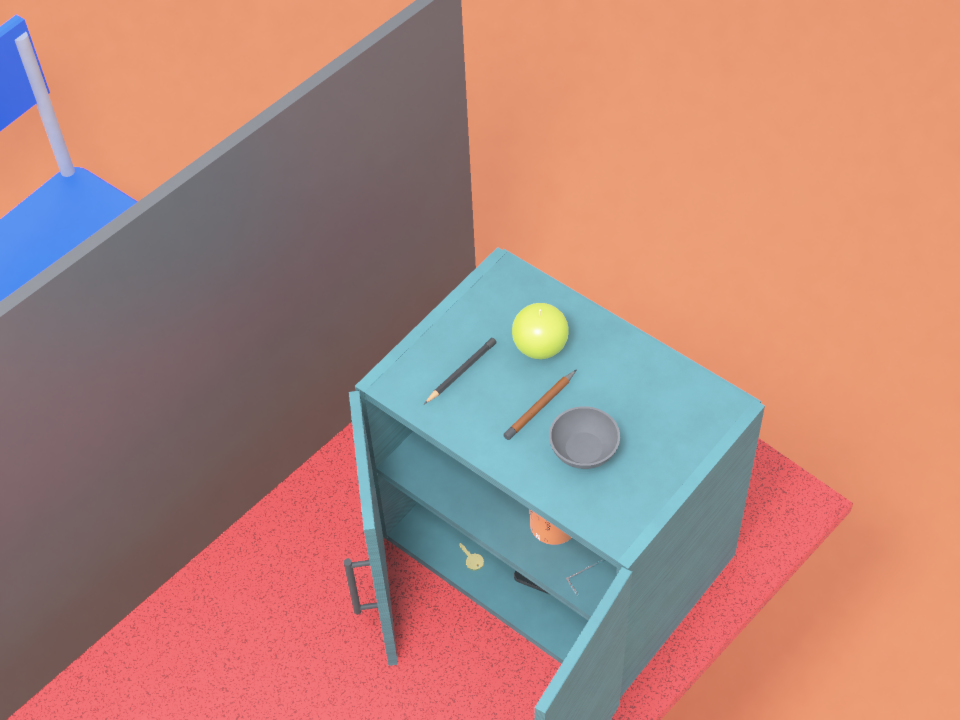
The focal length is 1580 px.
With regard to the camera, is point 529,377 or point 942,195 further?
point 942,195

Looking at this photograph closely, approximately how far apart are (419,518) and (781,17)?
2.168m

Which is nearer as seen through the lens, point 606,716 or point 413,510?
point 606,716

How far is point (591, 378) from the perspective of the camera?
6.782 feet

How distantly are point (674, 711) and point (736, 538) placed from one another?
2.429ft

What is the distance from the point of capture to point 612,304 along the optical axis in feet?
11.470

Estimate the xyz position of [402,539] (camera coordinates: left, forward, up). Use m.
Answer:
(0.116, 2.362, -0.269)

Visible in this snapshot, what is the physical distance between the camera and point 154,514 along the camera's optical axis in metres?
2.460

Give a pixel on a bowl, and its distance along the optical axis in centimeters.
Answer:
[584,437], 200.8 centimeters

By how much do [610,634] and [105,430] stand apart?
0.792 m

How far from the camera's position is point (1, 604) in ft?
7.493

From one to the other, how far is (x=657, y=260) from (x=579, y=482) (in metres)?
1.661

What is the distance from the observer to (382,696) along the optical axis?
2231mm

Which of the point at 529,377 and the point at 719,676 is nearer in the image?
the point at 529,377

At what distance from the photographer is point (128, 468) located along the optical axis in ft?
7.664

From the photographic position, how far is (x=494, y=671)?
224.8 cm

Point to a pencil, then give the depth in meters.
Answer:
[462, 369], 2.071 meters

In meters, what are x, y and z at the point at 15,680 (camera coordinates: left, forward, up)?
(0.715, 2.424, -0.493)

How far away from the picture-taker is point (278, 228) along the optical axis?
89.97 inches
